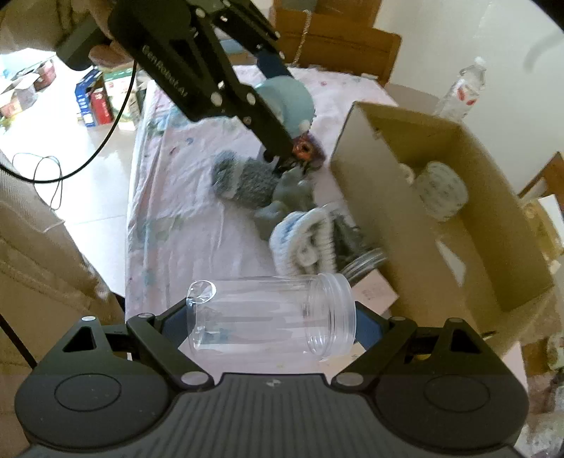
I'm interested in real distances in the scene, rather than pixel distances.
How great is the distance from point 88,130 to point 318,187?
1.84 m

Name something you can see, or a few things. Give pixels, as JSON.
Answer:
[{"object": "clear lidless jar", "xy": [271, 313]}]

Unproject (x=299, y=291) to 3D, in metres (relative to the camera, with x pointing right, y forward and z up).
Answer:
(0.012, 0.126, -0.024)

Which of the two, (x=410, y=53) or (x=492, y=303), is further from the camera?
(x=410, y=53)

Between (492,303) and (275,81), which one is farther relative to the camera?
(492,303)

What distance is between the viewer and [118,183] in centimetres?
121.4

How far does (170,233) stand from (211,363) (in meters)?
0.14

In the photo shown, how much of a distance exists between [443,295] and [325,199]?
18.4 centimetres

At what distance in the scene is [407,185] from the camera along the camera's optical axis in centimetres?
19.6

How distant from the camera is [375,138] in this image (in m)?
0.23

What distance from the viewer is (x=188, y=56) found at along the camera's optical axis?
91 mm

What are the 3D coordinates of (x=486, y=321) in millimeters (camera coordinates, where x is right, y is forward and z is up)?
(293, 259, -110)

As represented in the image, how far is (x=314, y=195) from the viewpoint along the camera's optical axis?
314 mm

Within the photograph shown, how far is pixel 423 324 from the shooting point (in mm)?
196

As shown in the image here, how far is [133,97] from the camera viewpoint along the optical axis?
3.937 ft

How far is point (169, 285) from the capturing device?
0.769 ft

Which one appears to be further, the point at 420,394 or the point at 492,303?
the point at 492,303

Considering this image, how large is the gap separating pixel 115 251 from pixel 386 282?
3.780 feet
